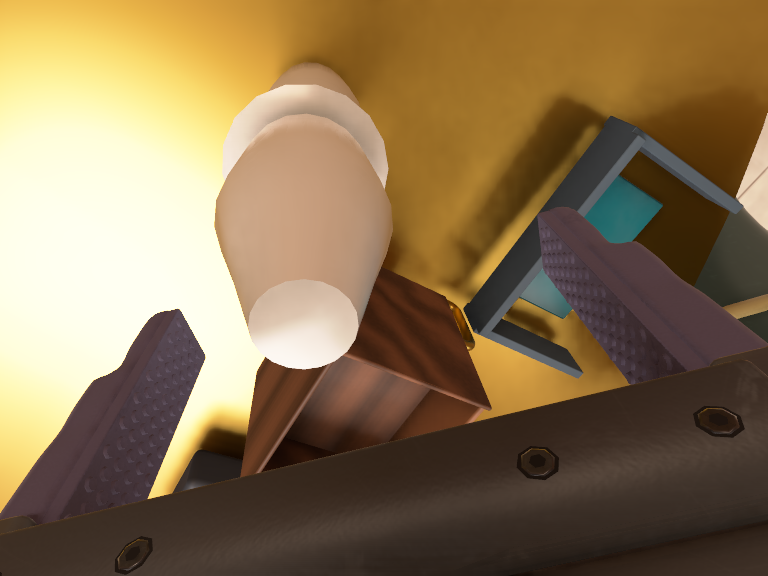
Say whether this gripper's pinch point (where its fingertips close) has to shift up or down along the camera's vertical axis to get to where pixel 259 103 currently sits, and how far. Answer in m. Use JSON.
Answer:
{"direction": "up", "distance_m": 0.076}

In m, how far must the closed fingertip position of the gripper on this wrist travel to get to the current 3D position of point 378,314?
0.145

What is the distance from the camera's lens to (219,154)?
0.350 meters

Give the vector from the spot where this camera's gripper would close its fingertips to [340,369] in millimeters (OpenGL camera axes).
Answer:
(-22, -54, -174)

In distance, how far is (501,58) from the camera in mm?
339

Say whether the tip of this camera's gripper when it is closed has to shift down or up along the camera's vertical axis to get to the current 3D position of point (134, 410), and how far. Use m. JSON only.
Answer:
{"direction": "down", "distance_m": 0.029}

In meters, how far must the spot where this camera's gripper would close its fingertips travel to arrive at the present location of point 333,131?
0.063

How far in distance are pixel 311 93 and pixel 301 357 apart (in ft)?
0.420

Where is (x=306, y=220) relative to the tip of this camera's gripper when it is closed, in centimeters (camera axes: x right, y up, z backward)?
(-1.3, 1.7, 2.7)

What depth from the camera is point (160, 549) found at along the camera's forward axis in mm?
60

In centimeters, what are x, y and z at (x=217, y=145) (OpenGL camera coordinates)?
(-11.7, 10.0, -34.7)

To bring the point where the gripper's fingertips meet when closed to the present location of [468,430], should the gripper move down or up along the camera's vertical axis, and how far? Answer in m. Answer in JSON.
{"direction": "down", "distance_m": 0.018}

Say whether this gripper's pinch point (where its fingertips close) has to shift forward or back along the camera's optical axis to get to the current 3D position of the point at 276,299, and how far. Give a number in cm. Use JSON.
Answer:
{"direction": "back", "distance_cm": 4.0}

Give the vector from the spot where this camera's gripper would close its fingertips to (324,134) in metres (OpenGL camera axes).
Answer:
(-0.013, 0.052, -0.014)

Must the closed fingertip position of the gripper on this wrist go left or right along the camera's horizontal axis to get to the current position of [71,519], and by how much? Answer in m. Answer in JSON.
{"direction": "left", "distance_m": 0.037}

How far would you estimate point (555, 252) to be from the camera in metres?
0.135

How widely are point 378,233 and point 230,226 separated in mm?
43

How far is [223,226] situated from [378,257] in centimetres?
4.7

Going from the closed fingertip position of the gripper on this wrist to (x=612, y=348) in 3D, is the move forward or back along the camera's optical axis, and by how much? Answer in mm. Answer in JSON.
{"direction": "back", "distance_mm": 42}

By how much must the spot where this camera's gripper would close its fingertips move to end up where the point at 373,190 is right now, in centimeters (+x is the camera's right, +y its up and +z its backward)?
(0.3, 3.1, -0.2)
